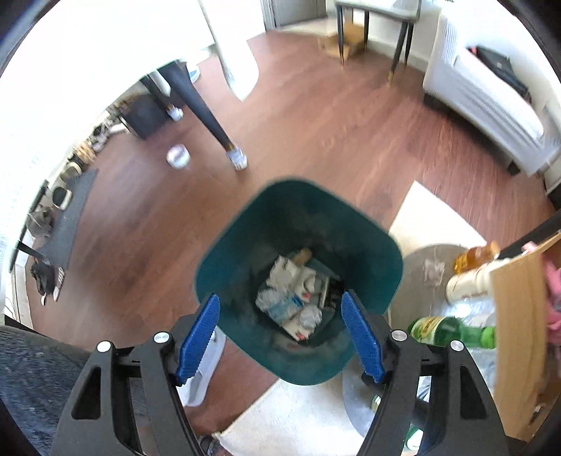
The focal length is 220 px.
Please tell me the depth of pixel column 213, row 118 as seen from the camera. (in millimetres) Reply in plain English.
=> About 479 millimeters from the camera.
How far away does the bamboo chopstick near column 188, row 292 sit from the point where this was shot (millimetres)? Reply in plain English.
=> This photo doesn't show any bamboo chopstick.
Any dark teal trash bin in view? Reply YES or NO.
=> YES
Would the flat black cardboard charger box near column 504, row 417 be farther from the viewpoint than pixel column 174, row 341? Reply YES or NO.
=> I can't see the flat black cardboard charger box here.
